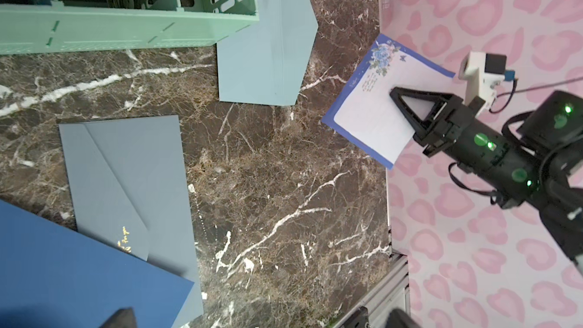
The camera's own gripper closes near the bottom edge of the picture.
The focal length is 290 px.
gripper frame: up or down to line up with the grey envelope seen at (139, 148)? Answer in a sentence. The gripper should go down.
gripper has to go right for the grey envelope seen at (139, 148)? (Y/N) N
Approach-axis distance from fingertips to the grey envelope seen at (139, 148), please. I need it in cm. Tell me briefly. Around 20.2 centimeters forward.
